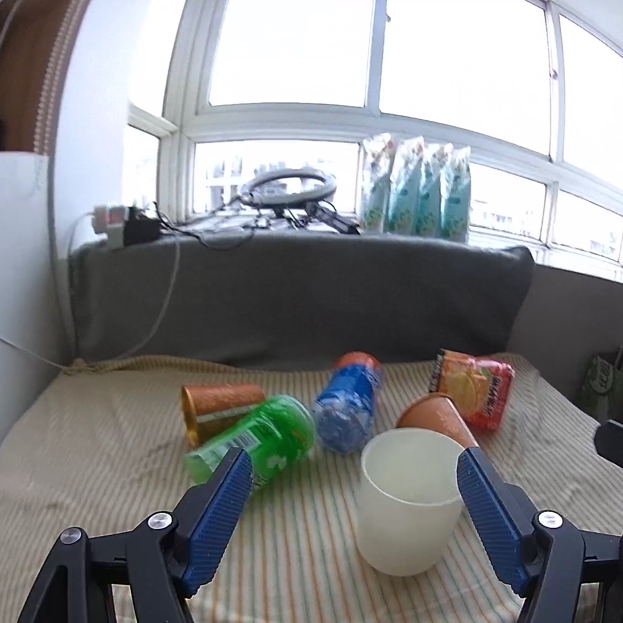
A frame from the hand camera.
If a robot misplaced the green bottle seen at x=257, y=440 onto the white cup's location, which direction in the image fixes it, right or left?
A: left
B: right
A
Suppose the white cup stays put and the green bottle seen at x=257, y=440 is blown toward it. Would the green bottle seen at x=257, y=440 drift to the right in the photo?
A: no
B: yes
B
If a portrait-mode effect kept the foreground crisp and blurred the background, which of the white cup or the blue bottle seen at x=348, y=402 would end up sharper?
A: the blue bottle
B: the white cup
B
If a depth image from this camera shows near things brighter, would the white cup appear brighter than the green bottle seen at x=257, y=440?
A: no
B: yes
B
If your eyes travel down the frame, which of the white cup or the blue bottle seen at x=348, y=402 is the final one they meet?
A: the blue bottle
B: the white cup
B
